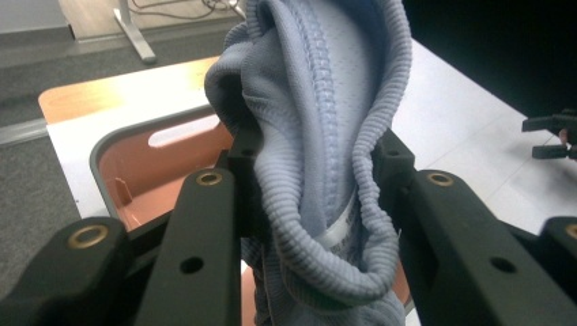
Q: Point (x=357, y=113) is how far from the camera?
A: 9.3 cm
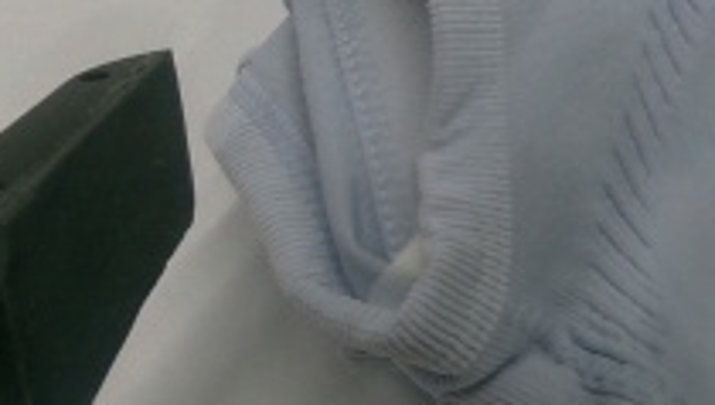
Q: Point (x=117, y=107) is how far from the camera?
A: 8.7 cm
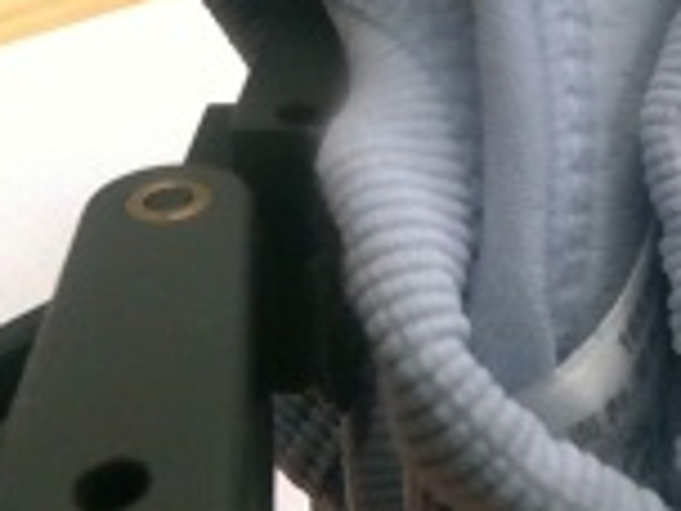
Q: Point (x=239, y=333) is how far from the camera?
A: 6.7 cm
